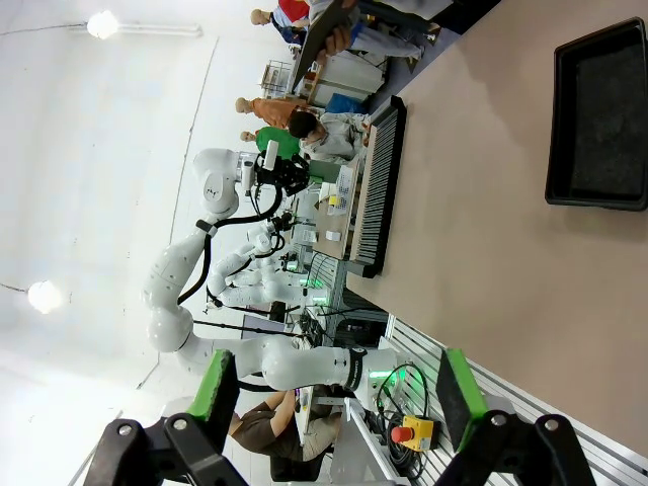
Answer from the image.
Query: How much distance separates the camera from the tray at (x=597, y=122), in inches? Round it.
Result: The tray at (x=597, y=122) appears at a camera distance of 11 inches.
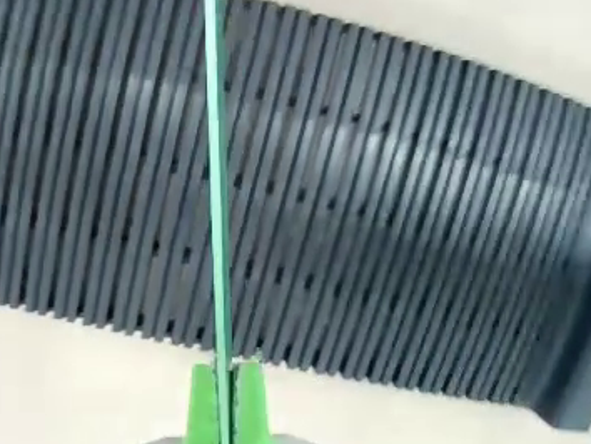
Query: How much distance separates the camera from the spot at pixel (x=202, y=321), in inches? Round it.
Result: The spot at pixel (x=202, y=321) appears at a camera distance of 12 inches.
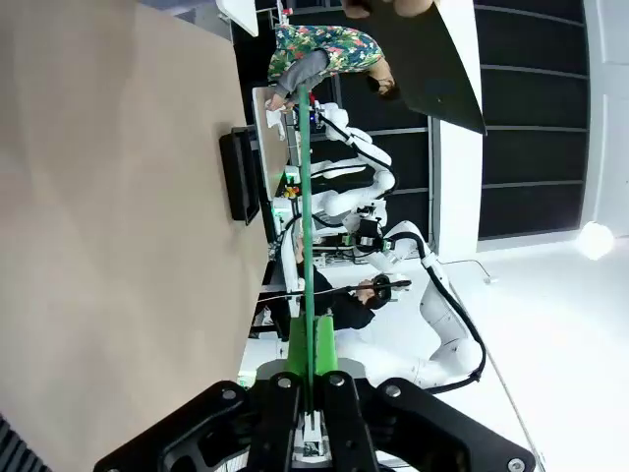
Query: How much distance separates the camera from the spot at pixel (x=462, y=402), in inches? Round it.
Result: The spot at pixel (x=462, y=402) appears at a camera distance of 104 inches.
